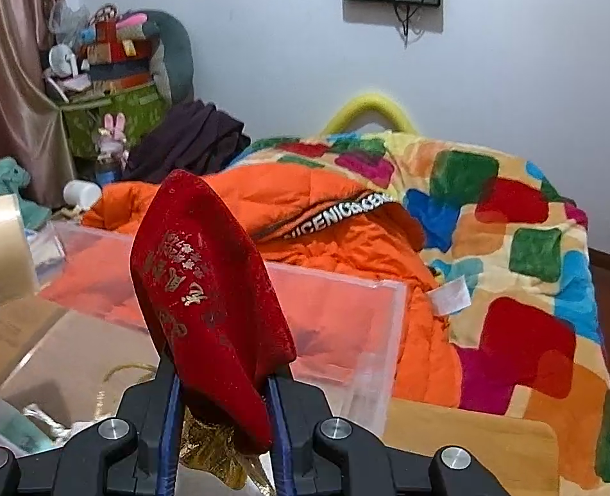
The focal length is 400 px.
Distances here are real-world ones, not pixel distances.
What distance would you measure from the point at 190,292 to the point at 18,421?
7.90 inches

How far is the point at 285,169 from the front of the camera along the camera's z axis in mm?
415

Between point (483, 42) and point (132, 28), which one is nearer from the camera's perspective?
point (483, 42)

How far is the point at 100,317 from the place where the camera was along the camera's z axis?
0.280 meters

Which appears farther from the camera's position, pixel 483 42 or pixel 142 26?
pixel 142 26

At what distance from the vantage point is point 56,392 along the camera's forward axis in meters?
0.219

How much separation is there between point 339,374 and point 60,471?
21.3 centimetres

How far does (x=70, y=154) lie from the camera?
168.8 centimetres

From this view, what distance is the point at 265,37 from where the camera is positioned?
1599mm

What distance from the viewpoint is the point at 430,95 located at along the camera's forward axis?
153.1 centimetres

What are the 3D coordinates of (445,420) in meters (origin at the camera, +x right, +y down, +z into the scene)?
(0.096, 0.108, 0.229)

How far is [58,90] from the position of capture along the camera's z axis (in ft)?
5.027

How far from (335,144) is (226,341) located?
99.4cm

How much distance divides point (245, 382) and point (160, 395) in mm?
21

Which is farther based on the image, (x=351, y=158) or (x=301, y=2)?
(x=301, y=2)

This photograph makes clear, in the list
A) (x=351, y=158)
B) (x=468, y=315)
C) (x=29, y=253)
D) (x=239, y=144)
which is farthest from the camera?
(x=239, y=144)

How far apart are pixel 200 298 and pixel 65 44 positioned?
2.162 meters

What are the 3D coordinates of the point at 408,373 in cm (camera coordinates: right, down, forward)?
(9.5, 10.8, 33.1)

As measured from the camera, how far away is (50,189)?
167.9 cm

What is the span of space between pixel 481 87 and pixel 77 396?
1.692 m

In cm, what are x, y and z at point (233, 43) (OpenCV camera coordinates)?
(-29.2, -94.9, 164.8)

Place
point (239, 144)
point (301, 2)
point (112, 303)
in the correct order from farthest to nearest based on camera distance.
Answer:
point (301, 2)
point (239, 144)
point (112, 303)

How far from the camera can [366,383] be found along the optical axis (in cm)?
22.5
